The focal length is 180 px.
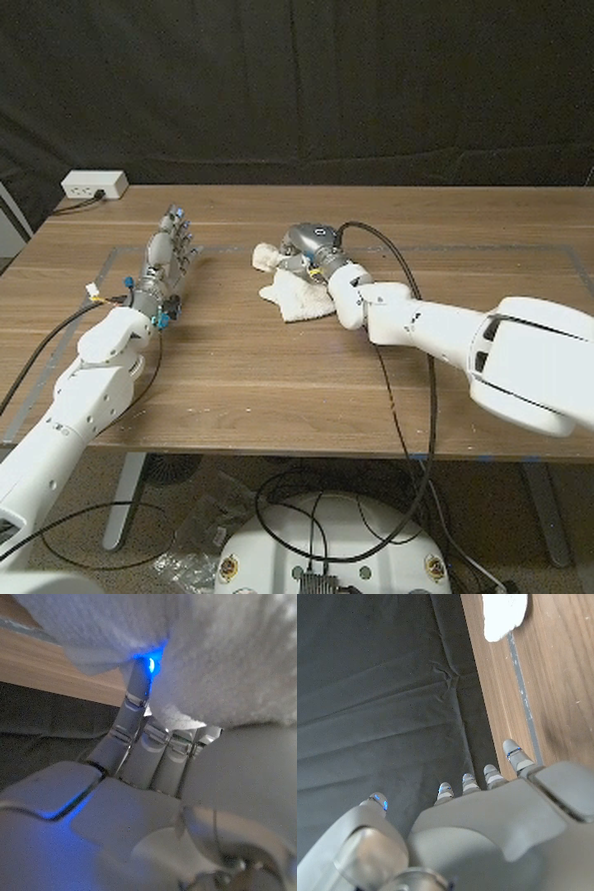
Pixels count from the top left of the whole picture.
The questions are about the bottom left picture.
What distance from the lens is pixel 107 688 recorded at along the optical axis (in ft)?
0.917

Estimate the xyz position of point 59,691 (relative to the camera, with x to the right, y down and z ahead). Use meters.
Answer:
(-0.160, -0.085, 0.365)

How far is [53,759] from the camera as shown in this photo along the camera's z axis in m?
0.388

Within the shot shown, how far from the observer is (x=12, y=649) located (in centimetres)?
18.7

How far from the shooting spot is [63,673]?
23.8cm

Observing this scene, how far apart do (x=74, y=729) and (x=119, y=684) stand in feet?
0.637

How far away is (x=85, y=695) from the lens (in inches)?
14.02

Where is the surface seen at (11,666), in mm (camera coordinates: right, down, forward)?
(-160, -83, 245)

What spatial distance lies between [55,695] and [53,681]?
0.344 feet

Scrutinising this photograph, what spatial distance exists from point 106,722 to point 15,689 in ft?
0.521

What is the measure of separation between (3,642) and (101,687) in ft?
0.391

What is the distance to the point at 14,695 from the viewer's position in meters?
0.364

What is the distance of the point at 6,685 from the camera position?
1.182 ft

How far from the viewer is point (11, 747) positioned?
367 millimetres
